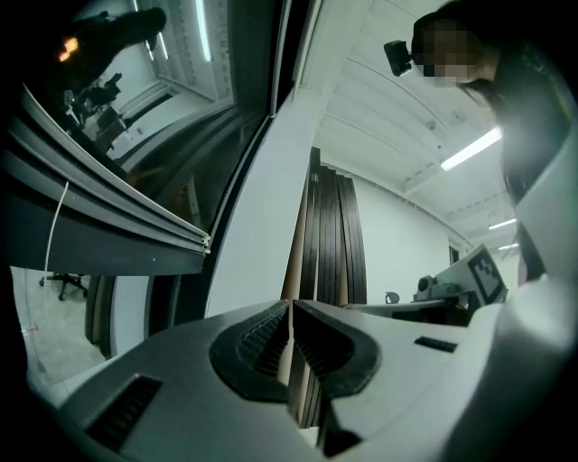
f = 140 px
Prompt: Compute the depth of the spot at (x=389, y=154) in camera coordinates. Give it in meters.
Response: 1.728 meters

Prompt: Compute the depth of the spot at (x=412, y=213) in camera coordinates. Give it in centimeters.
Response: 239.5 centimeters

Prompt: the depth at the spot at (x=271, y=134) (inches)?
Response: 25.9 inches

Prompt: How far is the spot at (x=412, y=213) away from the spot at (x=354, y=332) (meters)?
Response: 3.595 meters

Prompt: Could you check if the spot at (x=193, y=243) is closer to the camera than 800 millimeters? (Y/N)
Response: Y

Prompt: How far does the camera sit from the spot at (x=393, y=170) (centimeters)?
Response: 199.3 centimeters

